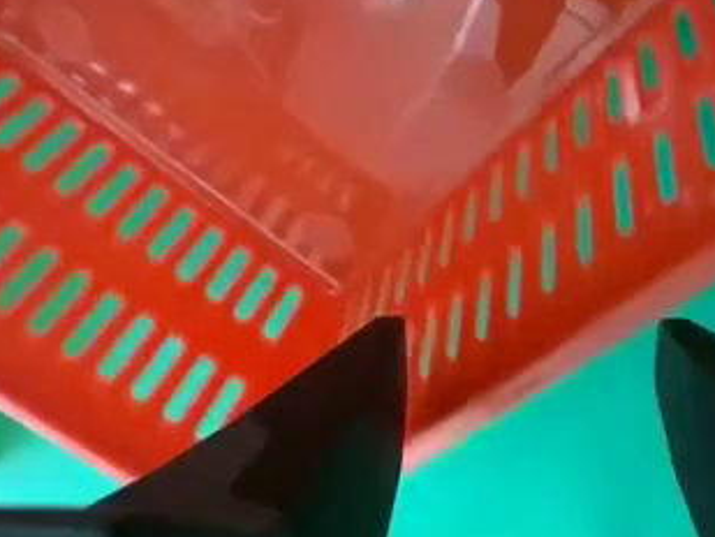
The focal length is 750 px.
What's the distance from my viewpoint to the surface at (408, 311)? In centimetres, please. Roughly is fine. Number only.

14

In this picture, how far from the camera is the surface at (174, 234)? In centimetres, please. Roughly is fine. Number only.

17

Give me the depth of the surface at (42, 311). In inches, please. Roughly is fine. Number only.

6

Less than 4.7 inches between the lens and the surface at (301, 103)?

No

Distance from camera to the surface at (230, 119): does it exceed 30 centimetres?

No

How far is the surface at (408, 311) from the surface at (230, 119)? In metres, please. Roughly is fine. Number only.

0.06

